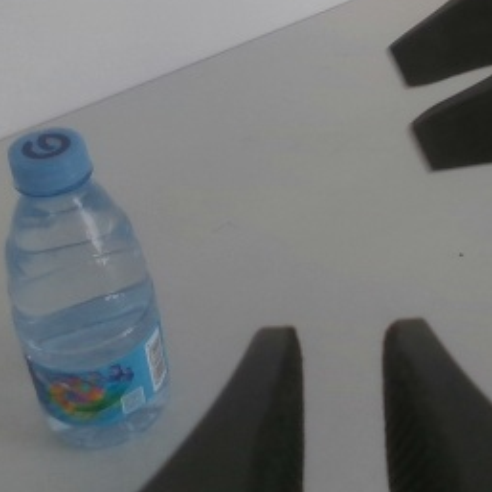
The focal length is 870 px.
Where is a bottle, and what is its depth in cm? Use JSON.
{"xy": [85, 313], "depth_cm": 39.5}
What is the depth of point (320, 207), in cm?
60.0
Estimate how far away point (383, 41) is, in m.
0.814
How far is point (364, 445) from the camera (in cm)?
43.3
